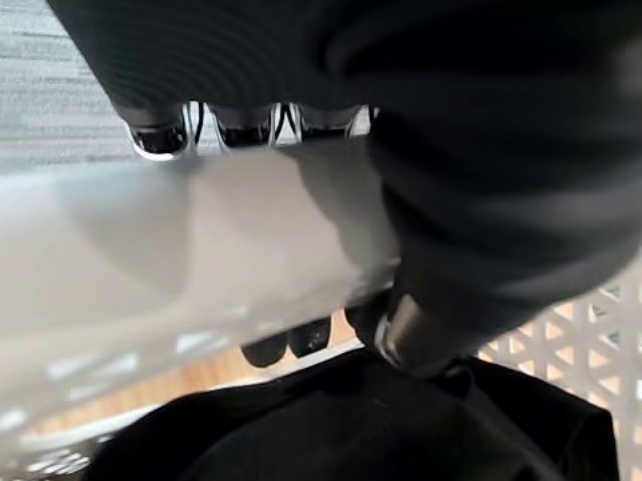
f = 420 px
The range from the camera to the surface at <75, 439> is 3.9 in.
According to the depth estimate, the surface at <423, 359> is 3.8 in from the camera.
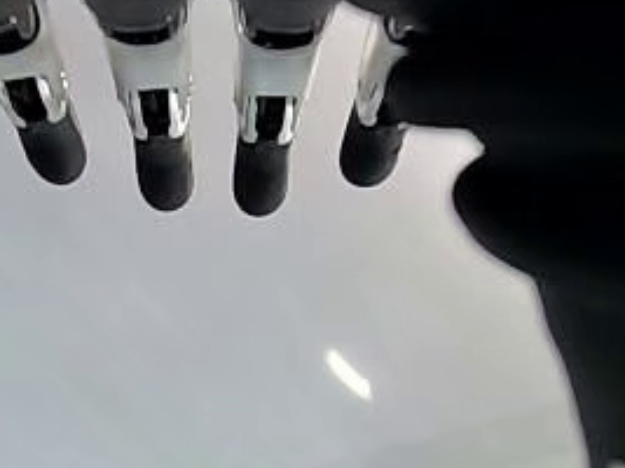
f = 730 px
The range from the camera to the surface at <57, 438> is 23.5 in.
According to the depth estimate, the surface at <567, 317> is 3.2 in from the camera.
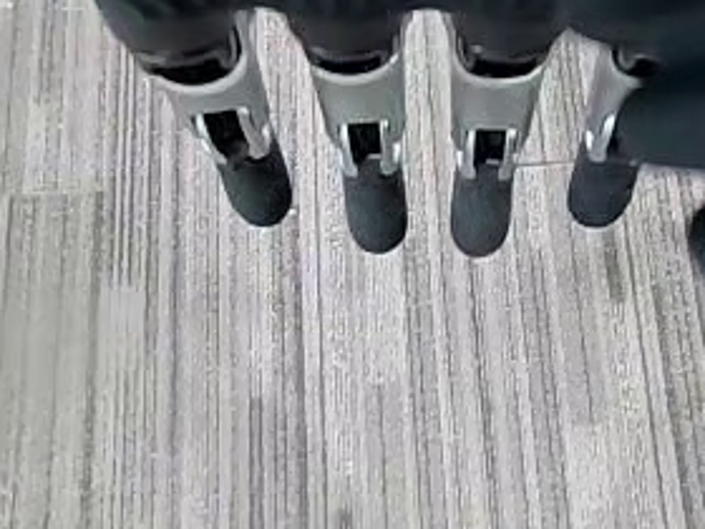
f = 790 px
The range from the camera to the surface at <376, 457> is 22.5 in.
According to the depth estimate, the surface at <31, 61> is 28.2 in from the camera.
